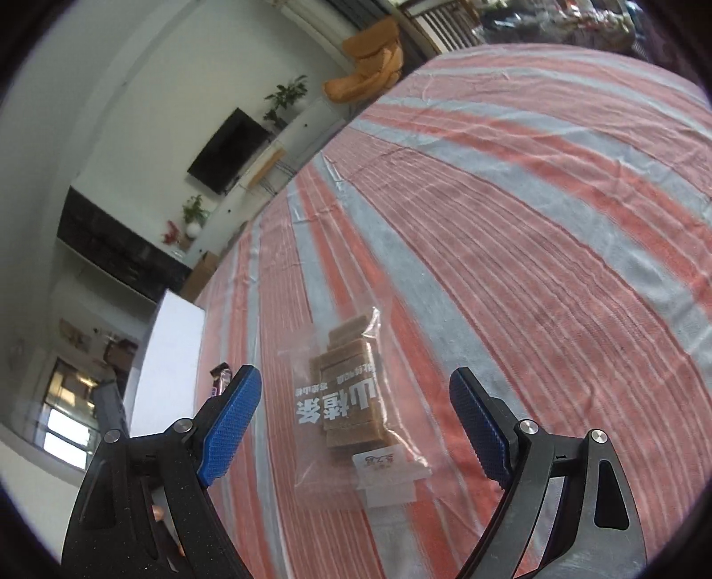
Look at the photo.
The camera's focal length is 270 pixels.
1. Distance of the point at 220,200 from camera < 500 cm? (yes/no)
yes
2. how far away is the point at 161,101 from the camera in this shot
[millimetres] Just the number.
1738
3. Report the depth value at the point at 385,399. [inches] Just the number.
6.1
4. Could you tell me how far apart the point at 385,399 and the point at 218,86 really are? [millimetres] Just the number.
3018
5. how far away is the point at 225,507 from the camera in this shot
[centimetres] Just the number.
20.4
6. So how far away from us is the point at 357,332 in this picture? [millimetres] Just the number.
184
